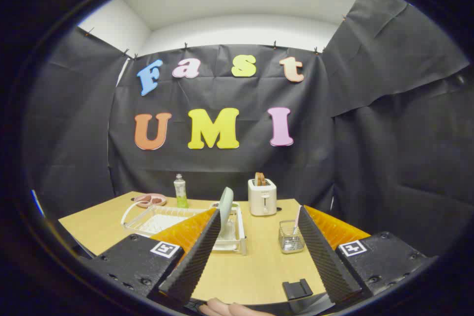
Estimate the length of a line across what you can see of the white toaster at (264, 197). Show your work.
Actual span ≈ 13.0 cm
Opposite edges: (248, 197), (276, 197)
Apparent span = 276 − 248 = 28 px
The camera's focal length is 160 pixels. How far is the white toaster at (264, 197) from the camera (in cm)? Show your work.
Depth = focal length × actual span / apparent span = 160 × 13.0 / 28 = 74.3 cm
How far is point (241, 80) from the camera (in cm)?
107.5
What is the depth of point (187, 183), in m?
0.98
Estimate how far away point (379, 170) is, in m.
0.62
